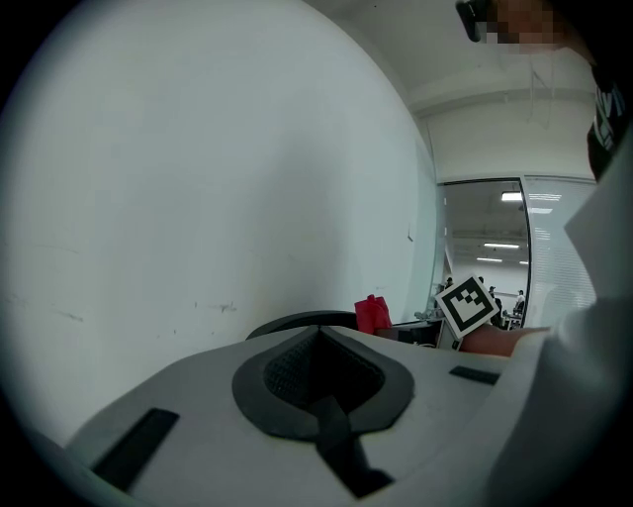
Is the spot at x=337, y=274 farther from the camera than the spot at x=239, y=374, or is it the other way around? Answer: spot at x=337, y=274
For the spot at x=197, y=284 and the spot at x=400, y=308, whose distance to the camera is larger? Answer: spot at x=400, y=308
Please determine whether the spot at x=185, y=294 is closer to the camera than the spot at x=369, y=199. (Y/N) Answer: Y
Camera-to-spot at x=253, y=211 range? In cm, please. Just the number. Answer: 24.1
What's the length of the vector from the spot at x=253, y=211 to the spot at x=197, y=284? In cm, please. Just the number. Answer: 15.0
